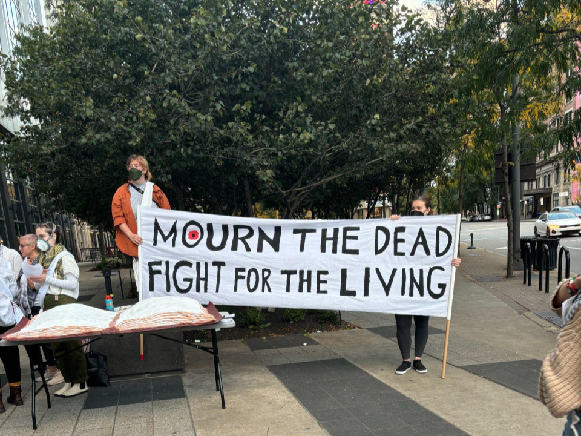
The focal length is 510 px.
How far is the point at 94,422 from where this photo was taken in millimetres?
4594

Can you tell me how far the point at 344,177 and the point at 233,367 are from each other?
4.56 meters

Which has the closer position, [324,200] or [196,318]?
[196,318]

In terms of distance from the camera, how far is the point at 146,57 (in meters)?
8.13

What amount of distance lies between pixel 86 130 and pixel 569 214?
2610 centimetres

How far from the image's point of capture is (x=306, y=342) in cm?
753

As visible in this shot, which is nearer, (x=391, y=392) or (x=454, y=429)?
(x=454, y=429)

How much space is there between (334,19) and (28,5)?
94.6 feet

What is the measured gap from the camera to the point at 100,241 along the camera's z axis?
34031mm

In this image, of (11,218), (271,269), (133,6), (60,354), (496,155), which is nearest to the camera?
(60,354)

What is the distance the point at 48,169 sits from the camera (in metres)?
10.2

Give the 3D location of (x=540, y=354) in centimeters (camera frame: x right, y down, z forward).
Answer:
(315, 172, 645)

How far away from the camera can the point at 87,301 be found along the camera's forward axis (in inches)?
575

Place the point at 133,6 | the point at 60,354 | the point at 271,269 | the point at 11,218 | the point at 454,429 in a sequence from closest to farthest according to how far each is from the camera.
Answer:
the point at 454,429
the point at 60,354
the point at 271,269
the point at 133,6
the point at 11,218

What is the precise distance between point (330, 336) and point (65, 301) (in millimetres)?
3963

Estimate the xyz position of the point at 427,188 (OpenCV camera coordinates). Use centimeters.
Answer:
(789, -169, 2953)

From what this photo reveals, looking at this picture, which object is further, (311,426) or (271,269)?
(271,269)

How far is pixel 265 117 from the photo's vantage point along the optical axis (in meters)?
8.74

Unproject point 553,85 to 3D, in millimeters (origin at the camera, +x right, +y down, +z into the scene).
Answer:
(6523, -3295, 12727)

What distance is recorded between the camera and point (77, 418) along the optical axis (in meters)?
4.71

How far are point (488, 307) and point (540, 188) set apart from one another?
7621 cm

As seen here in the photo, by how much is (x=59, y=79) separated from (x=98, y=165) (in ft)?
5.80

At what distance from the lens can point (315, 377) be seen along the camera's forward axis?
5.74 m
